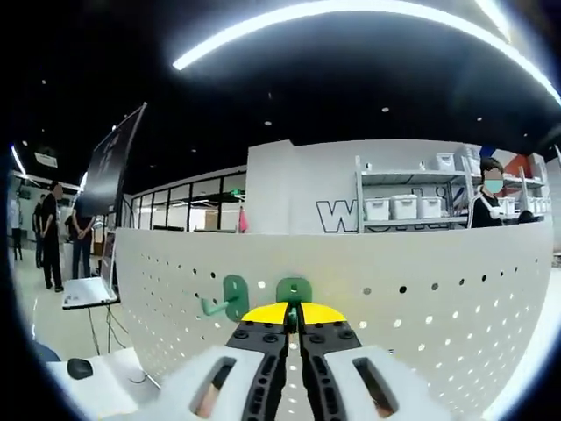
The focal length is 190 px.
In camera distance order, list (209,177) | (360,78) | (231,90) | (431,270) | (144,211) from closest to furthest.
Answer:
(431,270)
(360,78)
(231,90)
(209,177)
(144,211)

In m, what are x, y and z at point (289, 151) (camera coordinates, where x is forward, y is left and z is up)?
(2.800, 0.024, 1.014)

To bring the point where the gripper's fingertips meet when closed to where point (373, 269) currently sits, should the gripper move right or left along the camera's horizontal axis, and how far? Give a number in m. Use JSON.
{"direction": "right", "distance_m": 0.043}

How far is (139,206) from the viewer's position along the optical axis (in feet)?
14.996

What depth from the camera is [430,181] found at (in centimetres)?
191.3

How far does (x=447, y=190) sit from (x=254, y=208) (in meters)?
2.933

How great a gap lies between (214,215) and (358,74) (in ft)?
12.061

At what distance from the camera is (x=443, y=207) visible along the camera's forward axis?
1992 millimetres

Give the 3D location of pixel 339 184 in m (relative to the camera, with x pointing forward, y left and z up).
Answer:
(2.592, -0.698, 0.449)

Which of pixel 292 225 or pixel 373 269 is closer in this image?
pixel 373 269

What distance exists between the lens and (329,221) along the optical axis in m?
2.574

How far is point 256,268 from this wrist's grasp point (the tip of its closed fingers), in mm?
42

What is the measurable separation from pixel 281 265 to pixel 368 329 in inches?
3.18

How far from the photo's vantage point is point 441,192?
2013 mm

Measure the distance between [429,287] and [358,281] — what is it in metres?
0.054

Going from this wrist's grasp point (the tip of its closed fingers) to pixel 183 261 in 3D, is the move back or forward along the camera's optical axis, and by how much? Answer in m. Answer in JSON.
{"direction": "forward", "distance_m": 0.038}

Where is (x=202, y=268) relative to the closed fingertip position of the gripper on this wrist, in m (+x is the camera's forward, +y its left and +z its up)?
(0.028, 0.096, 0.005)

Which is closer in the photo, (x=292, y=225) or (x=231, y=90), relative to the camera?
(x=231, y=90)

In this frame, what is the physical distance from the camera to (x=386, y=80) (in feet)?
4.810

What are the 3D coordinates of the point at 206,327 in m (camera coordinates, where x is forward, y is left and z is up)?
(0.150, 0.087, -0.115)

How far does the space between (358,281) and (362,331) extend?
0.134ft

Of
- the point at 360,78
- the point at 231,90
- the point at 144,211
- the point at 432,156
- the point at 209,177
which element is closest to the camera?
the point at 360,78

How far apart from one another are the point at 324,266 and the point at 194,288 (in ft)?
0.434

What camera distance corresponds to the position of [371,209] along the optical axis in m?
1.879

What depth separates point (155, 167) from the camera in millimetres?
3372

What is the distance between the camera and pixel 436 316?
90 mm

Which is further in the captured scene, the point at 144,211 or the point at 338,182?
the point at 144,211
